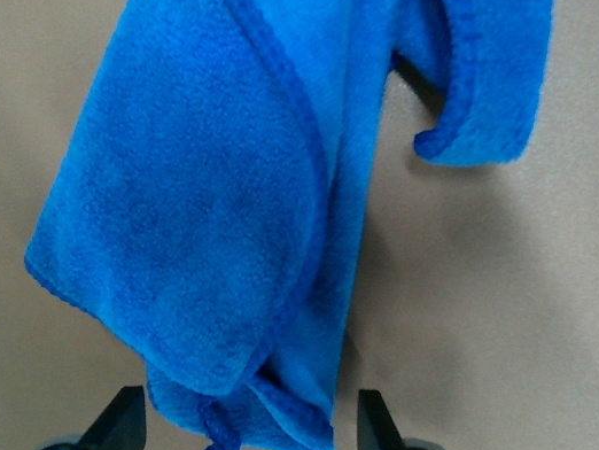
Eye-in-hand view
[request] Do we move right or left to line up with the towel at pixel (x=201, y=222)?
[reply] Left.
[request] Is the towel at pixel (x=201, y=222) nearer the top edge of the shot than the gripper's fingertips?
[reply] Yes.
